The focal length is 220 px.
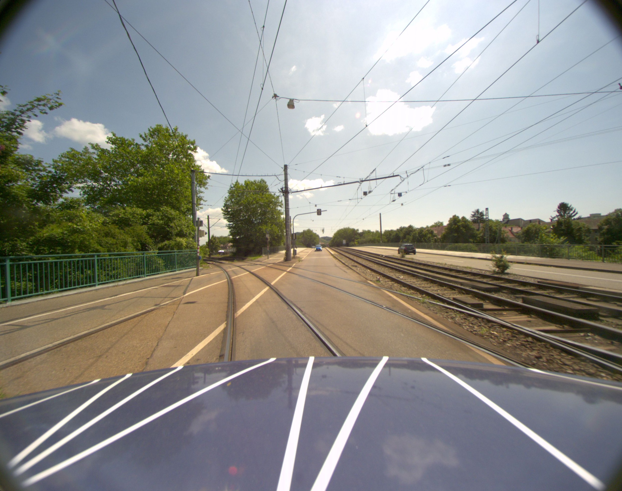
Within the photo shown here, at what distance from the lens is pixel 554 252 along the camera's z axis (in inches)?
785

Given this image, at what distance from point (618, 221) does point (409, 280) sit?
331 ft

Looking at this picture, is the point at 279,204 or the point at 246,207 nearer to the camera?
the point at 246,207

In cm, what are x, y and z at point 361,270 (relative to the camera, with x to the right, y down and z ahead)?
(313, 145, 1402)

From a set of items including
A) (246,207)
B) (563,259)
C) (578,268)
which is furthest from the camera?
(246,207)

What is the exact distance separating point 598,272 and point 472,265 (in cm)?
576

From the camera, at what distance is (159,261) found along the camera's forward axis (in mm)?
13330

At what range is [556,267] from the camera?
48.3ft

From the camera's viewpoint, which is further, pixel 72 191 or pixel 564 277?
pixel 564 277

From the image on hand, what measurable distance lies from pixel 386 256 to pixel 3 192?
85.9 ft

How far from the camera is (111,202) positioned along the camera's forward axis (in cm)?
1785

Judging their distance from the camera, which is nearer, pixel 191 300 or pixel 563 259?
pixel 191 300

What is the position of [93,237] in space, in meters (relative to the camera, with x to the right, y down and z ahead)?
(-9.53, -0.46, 9.54)

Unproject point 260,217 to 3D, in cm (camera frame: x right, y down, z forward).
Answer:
(-1039, -619, 4398)

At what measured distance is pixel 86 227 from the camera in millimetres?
8608

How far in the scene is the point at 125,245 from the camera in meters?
12.0

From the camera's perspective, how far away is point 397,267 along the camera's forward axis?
1523cm

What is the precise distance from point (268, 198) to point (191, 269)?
2827 centimetres

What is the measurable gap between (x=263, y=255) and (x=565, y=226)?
283 feet

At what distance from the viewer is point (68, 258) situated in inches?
337

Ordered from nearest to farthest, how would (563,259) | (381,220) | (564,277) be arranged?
(564,277) → (563,259) → (381,220)

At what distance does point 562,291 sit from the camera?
7186 millimetres

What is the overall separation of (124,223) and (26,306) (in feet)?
29.6
